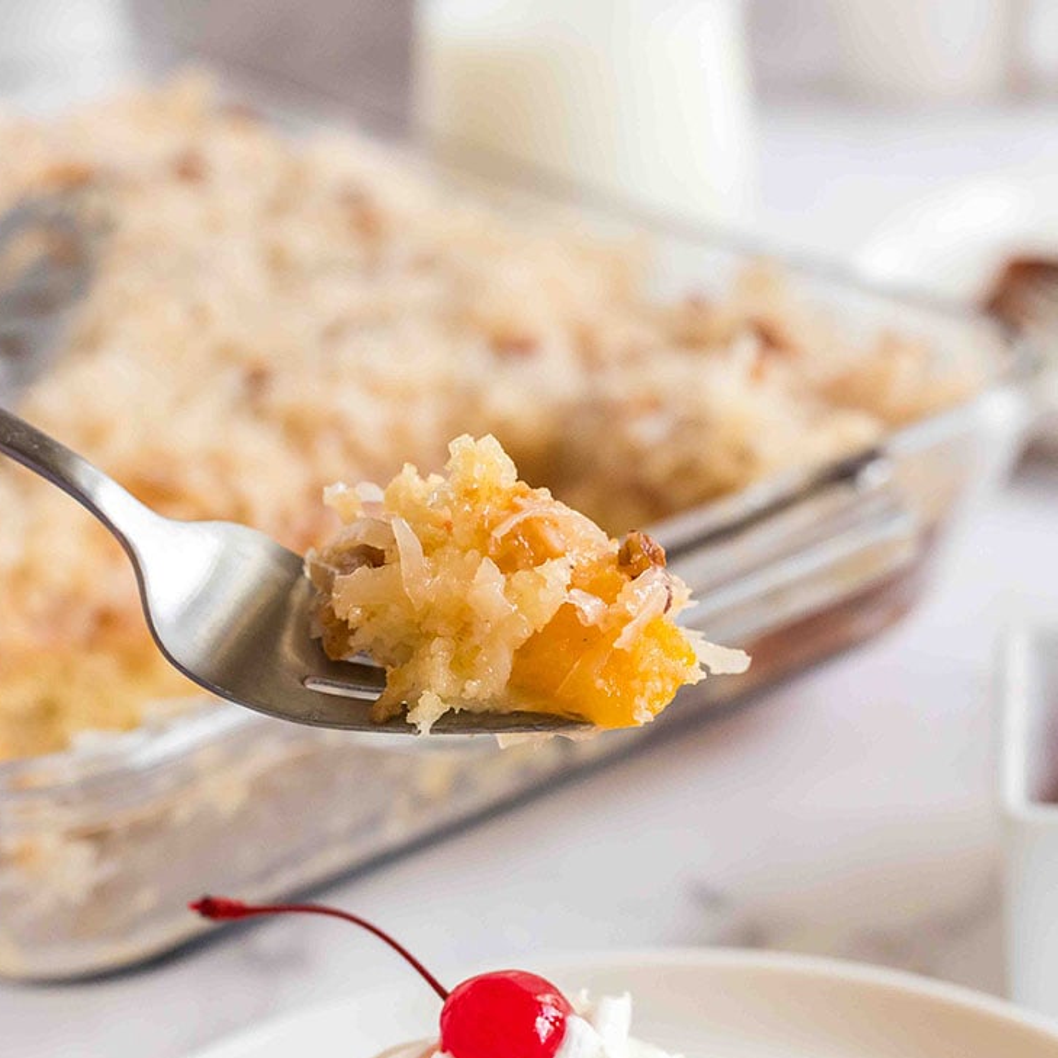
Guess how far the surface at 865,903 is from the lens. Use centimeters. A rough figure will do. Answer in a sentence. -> It's 60 cm away.
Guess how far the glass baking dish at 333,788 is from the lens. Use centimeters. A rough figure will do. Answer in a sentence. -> It's 58 cm away.
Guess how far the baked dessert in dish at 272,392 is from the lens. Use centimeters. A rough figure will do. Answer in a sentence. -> It's 66 cm away.
